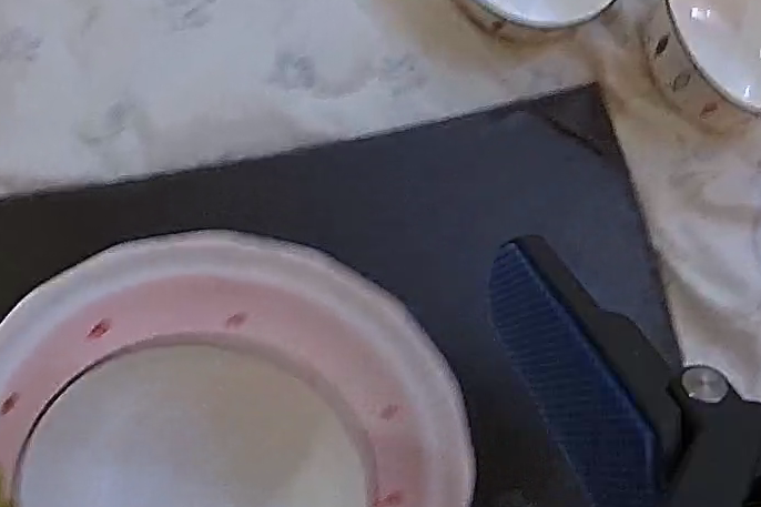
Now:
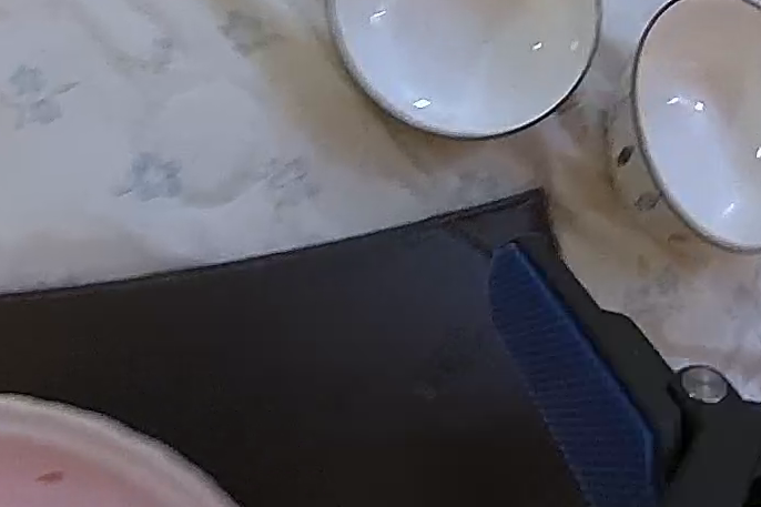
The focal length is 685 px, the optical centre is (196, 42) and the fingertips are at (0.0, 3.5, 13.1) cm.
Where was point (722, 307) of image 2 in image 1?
[748, 176]
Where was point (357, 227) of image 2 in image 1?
[458, 110]
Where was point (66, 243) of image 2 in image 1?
[222, 124]
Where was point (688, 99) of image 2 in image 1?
[704, 11]
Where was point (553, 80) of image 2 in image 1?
out of view
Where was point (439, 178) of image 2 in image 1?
[517, 72]
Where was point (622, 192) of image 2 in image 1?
[660, 79]
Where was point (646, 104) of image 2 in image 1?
[675, 3]
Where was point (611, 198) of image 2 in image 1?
[651, 88]
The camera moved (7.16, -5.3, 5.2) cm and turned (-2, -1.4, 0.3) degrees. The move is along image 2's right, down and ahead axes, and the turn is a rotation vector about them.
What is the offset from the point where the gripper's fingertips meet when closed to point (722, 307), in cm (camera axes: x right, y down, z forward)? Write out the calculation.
Match in image 1: (748, 176)
Lens distortion: too large to triangulate
Estimated depth ≈ 20.9 cm
Right of the camera ≈ 22.2 cm
Down from the camera ≈ 11.2 cm
From the fingertips = (right, down, depth) - fingertips = (22.2, 11.2, 20.9) - (0.0, 3.5, 13.1) = (22.2, 7.7, 7.8) cm
Between the fingers? no
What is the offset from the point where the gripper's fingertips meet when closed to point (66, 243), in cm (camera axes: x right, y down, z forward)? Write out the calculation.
Match in image 1: (222, 124)
Lens distortion: small
Without the rotation = (222, 124) rotated by (2, 1.4, -0.3) degrees = (239, 100)
Parallax in x = 239 - 66 = 173 px
Pixels from centre = 239 - 196 = 43 px
Depth = (focal length · move right - pixels from centre · move ahead) / parallax = (685 · 7.16 - 43 · 5.2) / 173 = (4904.6 - 223.6) / 173 = 4681 / 173 = 27.1 cm
Right of the camera ≈ -5.4 cm
Down from the camera ≈ 8.3 cm
From the fingertips = (right, down, depth) - fingertips = (-5.4, 8.3, 27.1) - (0.0, 3.5, 13.1) = (-5.4, 4.8, 14.0) cm
Between the fingers? no
